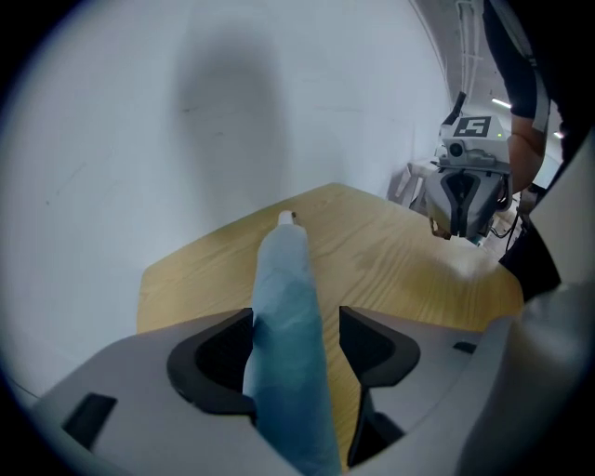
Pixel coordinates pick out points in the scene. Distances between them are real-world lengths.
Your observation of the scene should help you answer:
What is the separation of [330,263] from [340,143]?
1.358 feet

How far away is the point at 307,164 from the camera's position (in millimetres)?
376

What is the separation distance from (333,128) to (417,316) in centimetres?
49.5

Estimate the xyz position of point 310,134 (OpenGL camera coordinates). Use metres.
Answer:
(0.039, 0.286, -0.329)

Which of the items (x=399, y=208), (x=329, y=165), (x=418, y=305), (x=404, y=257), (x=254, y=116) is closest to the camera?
(x=418, y=305)

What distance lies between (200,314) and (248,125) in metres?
0.35

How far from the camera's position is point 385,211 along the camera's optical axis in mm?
306

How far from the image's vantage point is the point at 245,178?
0.979 ft

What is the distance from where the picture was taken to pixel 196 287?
0.19m

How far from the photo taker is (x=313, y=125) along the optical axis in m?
0.32

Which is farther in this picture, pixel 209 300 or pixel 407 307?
pixel 209 300

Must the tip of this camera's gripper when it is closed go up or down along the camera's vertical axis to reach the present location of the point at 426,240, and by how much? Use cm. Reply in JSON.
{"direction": "up", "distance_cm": 5.2}

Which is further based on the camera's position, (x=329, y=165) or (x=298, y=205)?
(x=329, y=165)

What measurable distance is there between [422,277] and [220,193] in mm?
413

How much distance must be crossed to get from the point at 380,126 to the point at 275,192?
0.58 m

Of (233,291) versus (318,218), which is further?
(318,218)

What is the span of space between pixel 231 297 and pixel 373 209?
1.141 ft

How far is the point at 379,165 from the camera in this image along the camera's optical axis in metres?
0.61

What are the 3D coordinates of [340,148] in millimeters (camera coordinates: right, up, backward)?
(151, 306, -413)

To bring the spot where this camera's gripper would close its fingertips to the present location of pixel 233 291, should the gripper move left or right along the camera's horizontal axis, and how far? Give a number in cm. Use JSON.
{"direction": "left", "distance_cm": 9.7}

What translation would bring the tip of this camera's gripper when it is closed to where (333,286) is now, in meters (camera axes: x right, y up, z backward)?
(0.043, -0.011, -0.073)

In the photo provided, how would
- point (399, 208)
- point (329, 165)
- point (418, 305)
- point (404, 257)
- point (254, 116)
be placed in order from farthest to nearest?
point (329, 165) > point (399, 208) > point (254, 116) > point (404, 257) > point (418, 305)

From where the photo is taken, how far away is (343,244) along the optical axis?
0.792 ft

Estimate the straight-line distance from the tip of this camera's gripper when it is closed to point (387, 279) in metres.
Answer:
0.14

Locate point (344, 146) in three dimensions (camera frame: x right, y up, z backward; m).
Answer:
(0.167, 0.319, -0.418)

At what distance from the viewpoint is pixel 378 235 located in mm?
248

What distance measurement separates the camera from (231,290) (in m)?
0.19
